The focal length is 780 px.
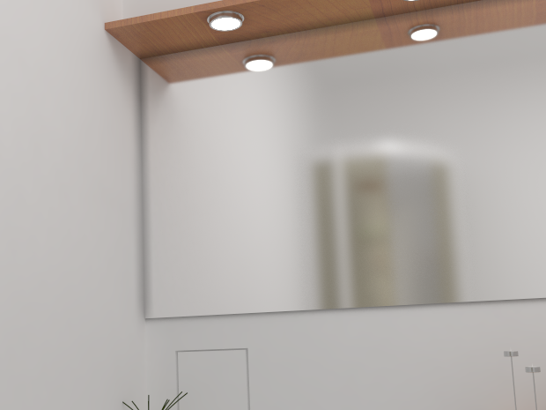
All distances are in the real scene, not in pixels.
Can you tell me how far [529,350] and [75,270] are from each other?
1.26 metres

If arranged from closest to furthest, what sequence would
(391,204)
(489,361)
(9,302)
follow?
(9,302), (489,361), (391,204)

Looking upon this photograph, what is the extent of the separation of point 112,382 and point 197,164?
0.75m

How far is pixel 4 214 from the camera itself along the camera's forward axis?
179 cm

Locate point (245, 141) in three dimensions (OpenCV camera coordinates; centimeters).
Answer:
(-9, -20, 251)

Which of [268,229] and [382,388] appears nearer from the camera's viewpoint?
[382,388]

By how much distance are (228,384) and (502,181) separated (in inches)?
39.7

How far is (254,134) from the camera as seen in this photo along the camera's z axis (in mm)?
2509

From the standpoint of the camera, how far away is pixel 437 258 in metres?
2.29

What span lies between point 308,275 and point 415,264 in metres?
0.32

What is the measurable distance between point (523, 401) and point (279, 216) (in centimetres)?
87

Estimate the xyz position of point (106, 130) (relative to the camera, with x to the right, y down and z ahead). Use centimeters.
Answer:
(-51, -23, 237)

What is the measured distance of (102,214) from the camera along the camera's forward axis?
7.48 ft

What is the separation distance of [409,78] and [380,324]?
74 centimetres

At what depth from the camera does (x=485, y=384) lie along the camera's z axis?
2.21 metres

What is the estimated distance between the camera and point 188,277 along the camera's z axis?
2.48 meters

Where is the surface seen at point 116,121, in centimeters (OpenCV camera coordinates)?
(-49, -26, 244)

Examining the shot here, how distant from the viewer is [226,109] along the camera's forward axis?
2551 mm

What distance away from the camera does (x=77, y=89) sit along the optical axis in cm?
221

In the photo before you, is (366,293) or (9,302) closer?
(9,302)

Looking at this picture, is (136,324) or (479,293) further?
(136,324)

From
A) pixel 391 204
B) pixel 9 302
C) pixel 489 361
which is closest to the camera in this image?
pixel 9 302

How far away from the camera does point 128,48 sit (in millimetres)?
2578
